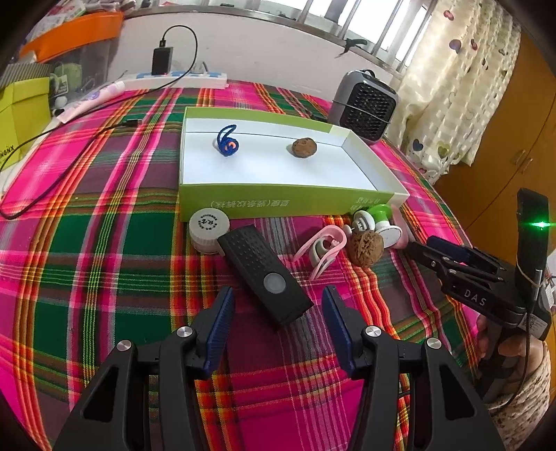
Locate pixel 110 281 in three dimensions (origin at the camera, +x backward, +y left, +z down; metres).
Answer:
(-0.104, 0.108, 0.030)

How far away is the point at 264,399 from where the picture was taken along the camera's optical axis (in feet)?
0.306

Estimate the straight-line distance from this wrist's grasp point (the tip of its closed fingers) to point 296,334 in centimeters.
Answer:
3.0

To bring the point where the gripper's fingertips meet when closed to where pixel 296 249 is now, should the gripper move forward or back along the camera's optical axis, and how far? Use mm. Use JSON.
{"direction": "forward", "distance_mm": 34}

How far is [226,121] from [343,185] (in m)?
0.161

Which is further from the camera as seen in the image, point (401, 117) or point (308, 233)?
point (401, 117)

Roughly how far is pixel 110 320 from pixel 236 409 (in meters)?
0.089

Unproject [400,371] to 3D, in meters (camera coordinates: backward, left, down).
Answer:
(-0.062, -0.048, 0.054)

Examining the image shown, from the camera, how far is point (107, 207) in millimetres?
133

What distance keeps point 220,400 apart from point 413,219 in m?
0.301

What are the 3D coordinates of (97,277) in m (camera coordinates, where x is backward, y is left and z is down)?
(-0.102, 0.119, 0.027)

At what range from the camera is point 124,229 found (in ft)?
0.421

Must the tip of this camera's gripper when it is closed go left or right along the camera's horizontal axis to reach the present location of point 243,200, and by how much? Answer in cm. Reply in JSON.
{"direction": "left", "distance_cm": 2.4}

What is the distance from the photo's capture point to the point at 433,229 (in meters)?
0.263

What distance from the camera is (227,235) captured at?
12.8 centimetres

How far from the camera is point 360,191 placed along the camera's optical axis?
183 millimetres

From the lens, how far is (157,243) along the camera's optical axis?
5.19 inches

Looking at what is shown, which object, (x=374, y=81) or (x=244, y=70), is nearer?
(x=374, y=81)

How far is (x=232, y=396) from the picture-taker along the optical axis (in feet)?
0.295

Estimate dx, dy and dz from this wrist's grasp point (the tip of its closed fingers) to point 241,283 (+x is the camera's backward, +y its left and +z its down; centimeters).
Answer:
(-0.3, 2.3, -0.4)

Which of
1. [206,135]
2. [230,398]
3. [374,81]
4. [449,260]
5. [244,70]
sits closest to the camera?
[230,398]

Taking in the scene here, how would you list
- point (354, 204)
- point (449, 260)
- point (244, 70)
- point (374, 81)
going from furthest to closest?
point (244, 70) → point (374, 81) → point (354, 204) → point (449, 260)

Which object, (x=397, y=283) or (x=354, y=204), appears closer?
(x=397, y=283)

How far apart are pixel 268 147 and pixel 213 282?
182 millimetres

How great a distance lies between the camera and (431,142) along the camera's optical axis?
0.625 m

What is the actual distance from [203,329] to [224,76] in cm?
48.0

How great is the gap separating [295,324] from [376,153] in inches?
14.68
